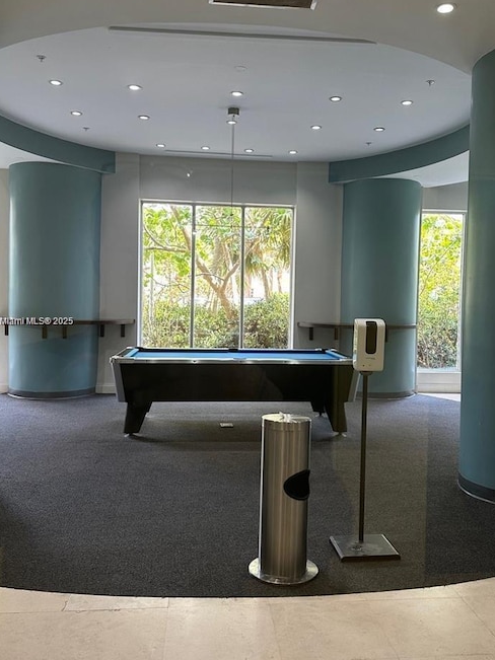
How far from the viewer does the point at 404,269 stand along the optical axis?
4.33 metres

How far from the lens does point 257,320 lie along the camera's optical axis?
5140 millimetres

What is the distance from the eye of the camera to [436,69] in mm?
4880

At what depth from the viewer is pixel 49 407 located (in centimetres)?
719

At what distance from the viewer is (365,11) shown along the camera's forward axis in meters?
3.58

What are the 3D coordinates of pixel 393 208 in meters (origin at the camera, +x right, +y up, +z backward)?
(1.14, 0.95, -4.57)

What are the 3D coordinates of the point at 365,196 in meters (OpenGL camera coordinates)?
(0.93, 1.05, -4.60)

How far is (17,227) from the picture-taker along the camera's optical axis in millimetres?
7645

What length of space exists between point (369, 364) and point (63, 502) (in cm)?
229

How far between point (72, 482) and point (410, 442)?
2707 millimetres

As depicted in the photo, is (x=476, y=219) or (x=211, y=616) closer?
(x=211, y=616)

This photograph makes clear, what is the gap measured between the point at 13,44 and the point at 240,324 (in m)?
2.72

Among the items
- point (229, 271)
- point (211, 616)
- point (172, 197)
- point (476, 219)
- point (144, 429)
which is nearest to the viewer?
point (211, 616)

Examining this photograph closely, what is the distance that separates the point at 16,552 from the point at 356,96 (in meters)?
4.68

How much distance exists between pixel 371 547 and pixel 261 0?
10.5 ft

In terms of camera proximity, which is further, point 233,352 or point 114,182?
point 114,182

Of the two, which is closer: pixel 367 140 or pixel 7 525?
pixel 7 525

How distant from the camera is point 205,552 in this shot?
3.28 metres

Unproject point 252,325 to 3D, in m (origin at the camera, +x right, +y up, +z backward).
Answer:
(0.04, 0.04, -5.06)

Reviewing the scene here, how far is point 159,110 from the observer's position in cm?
625

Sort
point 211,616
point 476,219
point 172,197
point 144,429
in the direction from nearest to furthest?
point 211,616 → point 476,219 → point 144,429 → point 172,197

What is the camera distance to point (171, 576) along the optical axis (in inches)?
118

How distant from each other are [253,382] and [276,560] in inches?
101
